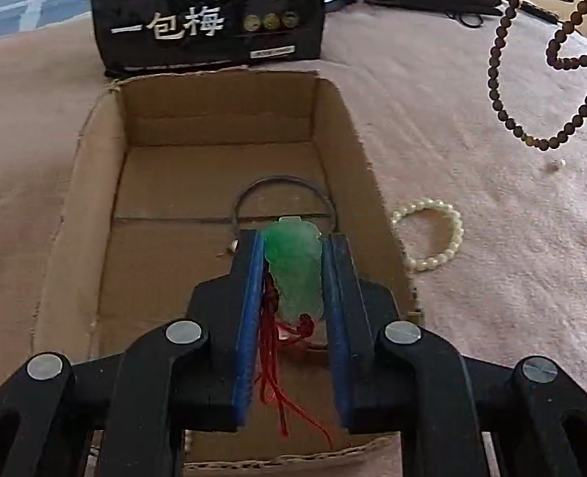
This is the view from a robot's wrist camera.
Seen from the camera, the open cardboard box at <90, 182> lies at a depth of 0.266 metres.
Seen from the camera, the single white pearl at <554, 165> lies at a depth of 0.357 metres.
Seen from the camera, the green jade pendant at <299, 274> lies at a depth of 0.123 metres.
